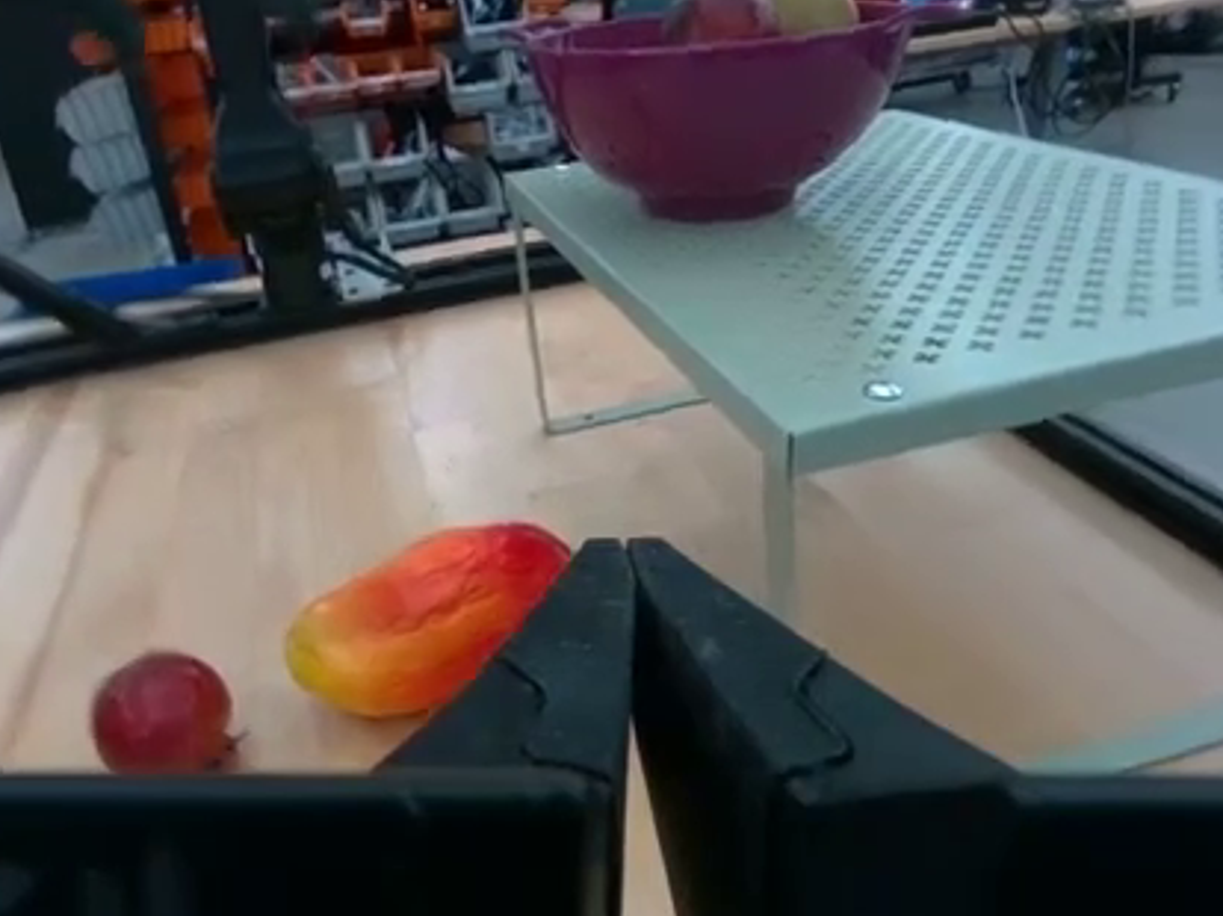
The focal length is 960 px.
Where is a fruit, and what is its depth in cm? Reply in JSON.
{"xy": [394, 639], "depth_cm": 35.4}
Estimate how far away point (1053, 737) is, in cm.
32.9
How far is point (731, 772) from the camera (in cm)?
6.6
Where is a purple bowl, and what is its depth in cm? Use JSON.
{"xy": [704, 125], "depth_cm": 33.7}
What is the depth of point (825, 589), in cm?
41.5
